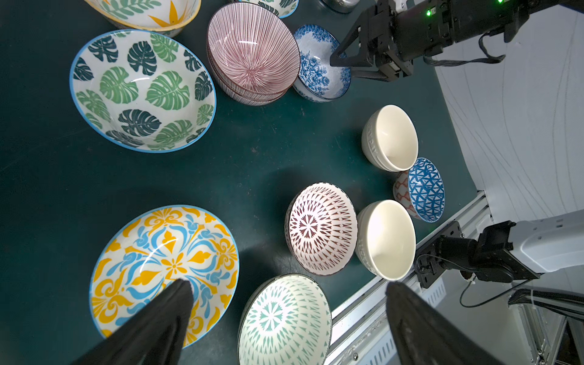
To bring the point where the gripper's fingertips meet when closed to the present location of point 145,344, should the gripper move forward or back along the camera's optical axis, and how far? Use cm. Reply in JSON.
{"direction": "back", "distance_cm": 2.8}

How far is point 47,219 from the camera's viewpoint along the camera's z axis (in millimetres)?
194

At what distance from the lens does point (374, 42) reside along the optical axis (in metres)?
0.263

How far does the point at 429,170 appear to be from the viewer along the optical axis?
412 millimetres

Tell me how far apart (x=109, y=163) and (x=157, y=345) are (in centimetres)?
21.7

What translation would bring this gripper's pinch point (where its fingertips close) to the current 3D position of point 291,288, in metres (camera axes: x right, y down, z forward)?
(0.003, 0.088, 0.175)

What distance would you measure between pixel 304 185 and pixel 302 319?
175mm

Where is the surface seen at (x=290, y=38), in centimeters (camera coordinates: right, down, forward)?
(0.1, -17.0, 26.9)

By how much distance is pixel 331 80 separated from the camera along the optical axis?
337 millimetres

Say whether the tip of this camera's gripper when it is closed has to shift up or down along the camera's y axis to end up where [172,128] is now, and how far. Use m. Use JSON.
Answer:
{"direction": "up", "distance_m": 0.104}

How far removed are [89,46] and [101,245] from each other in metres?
0.178

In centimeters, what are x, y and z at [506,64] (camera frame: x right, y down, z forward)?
(54.6, -26.3, 51.0)

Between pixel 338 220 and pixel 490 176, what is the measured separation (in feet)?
1.938

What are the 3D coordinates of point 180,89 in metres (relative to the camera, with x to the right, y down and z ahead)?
(-0.133, -0.100, 0.250)

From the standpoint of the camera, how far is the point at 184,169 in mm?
254

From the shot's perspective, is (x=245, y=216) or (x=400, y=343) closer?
(x=400, y=343)

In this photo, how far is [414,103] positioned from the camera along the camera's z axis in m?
0.517

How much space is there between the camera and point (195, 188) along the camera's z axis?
25.7 cm

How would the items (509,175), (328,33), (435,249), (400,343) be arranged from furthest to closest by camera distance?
(509,175), (435,249), (328,33), (400,343)

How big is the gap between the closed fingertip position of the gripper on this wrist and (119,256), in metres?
0.175

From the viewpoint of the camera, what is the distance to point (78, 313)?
0.194 meters

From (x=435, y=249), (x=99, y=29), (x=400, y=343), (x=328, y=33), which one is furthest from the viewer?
(x=435, y=249)

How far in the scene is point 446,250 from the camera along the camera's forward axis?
43.4 centimetres

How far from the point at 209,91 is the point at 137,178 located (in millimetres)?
123

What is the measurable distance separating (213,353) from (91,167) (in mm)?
236

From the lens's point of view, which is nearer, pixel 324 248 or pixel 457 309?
pixel 324 248

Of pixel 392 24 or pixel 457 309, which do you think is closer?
pixel 392 24
